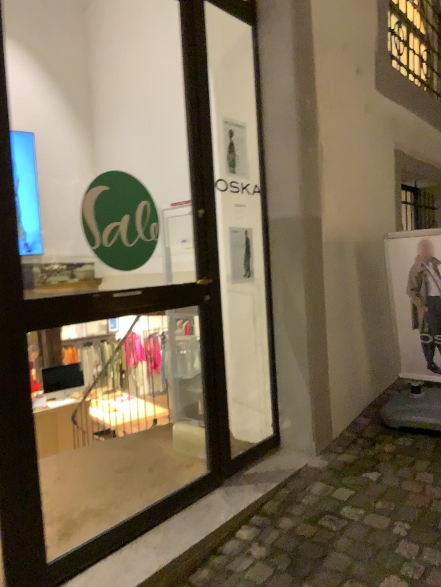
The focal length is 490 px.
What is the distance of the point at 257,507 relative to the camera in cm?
223

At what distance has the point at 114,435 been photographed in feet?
10.4

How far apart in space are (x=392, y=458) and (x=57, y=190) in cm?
364

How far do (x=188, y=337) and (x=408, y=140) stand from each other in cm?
240

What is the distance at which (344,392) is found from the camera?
3020 mm

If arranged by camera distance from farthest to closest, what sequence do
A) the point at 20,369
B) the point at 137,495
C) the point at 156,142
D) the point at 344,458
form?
the point at 156,142, the point at 344,458, the point at 137,495, the point at 20,369

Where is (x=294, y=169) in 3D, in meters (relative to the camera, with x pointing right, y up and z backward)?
(0.40, 0.62, -2.61)

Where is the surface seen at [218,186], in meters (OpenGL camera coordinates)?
(-0.01, 0.63, -3.03)

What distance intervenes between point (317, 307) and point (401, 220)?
1.82 metres

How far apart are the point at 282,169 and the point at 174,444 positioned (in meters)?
1.72

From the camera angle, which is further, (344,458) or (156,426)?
(156,426)

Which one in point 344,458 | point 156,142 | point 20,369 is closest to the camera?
point 20,369

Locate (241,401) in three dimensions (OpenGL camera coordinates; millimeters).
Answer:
(131, -692, -2977)

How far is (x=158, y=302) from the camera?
2107mm

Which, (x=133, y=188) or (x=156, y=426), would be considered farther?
(x=156, y=426)

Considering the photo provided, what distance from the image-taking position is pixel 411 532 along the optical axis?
196 centimetres

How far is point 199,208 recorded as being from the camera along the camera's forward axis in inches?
96.4

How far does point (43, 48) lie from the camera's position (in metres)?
4.48

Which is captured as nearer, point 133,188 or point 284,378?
point 133,188

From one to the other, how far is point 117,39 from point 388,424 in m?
3.90

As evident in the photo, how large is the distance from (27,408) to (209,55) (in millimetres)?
2331

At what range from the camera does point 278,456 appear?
8.68 feet

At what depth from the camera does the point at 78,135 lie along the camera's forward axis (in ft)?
15.6
